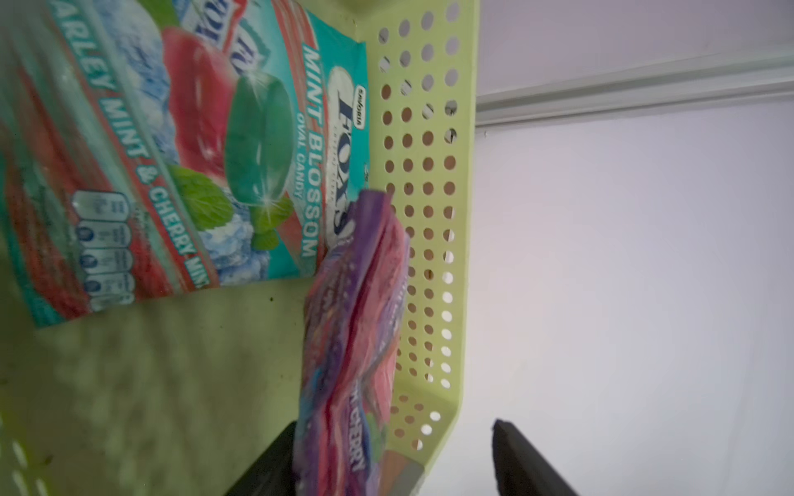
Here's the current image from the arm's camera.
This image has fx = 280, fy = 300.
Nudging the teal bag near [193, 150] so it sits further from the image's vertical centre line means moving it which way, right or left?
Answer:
Left.
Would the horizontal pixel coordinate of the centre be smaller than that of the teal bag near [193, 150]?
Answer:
No.
